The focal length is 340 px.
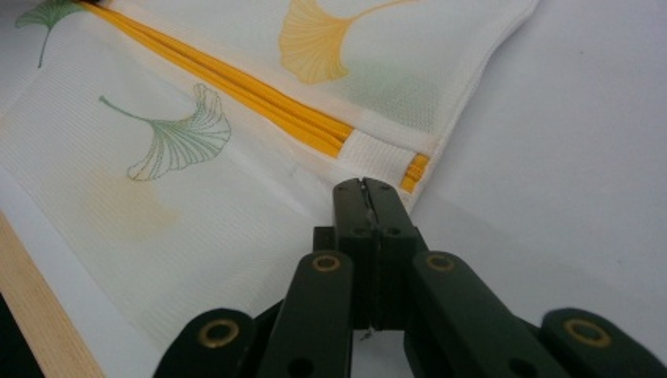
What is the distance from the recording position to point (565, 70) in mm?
114

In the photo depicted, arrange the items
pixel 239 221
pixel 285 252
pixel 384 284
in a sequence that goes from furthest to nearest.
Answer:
pixel 239 221
pixel 285 252
pixel 384 284

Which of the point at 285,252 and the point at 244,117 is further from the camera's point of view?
the point at 244,117

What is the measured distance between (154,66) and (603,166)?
7.30 inches

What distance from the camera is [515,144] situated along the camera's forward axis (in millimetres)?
109

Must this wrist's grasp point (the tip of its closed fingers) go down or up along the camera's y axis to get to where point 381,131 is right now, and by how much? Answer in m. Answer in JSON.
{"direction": "up", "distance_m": 0.026}

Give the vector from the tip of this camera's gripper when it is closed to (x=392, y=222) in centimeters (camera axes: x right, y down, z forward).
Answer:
(0.5, 0.1, -3.5)

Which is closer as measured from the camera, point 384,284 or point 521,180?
point 384,284

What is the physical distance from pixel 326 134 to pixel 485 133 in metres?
0.054

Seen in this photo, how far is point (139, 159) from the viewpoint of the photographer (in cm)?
14.5

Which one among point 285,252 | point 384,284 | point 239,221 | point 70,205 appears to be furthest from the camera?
point 70,205

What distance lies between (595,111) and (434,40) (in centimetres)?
5.9

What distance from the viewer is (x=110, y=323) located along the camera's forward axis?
0.121 meters

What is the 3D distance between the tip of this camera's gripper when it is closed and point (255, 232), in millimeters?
38

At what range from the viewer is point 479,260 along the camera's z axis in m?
0.098

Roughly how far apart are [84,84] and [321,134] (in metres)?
0.138

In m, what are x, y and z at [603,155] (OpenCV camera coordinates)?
(0.081, -0.010, 0.101)

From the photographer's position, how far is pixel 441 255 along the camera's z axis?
71 mm

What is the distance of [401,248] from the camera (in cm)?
7.3

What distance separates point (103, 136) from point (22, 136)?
0.171 ft

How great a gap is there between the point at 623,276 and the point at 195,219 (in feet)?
0.437

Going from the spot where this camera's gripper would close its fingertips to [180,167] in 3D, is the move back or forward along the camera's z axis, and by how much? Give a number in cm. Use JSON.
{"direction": "forward", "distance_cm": 2.5}

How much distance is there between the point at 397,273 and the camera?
0.241 feet

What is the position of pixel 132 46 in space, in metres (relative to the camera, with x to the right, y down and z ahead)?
(-0.102, -0.073, 0.174)

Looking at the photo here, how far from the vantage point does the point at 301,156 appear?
12.5cm

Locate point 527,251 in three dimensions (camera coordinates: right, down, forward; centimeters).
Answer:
(5.5, 1.8, 9.6)

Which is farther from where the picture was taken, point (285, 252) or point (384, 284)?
point (285, 252)
